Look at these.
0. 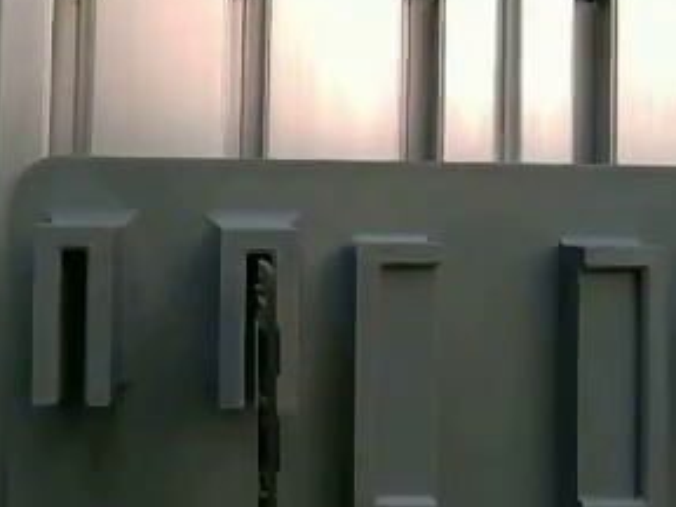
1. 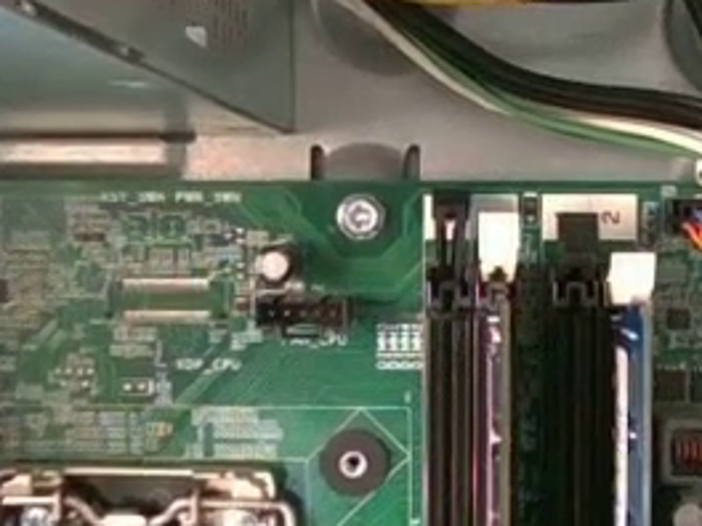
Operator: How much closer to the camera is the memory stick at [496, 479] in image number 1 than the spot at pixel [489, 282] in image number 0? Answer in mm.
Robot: 58 mm
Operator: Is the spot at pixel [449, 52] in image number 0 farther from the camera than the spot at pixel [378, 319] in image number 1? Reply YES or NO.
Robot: YES
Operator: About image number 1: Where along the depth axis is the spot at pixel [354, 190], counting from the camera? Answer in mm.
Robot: approx. 185 mm
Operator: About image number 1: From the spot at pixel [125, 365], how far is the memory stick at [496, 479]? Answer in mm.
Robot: approx. 72 mm
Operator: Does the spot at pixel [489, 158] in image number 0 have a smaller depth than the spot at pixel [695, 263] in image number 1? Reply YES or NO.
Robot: NO
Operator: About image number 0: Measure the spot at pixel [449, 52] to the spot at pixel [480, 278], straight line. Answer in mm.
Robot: approx. 51 mm
